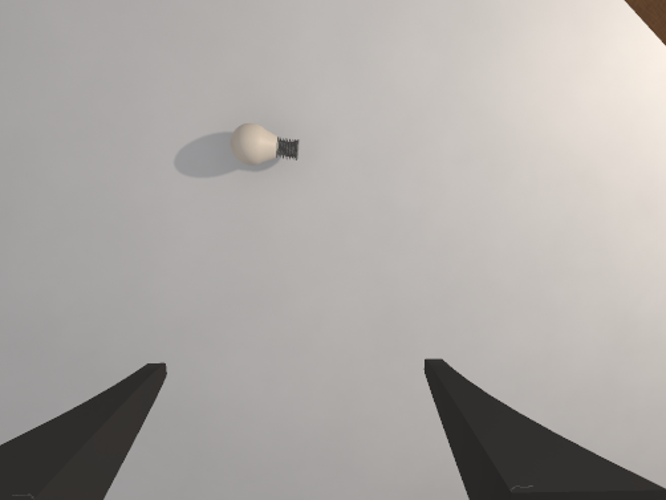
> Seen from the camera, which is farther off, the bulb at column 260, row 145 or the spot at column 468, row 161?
The spot at column 468, row 161
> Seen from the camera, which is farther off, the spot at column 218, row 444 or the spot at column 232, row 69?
The spot at column 218, row 444
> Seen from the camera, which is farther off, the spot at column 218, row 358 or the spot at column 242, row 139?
The spot at column 218, row 358
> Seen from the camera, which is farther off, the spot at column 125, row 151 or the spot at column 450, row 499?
The spot at column 450, row 499
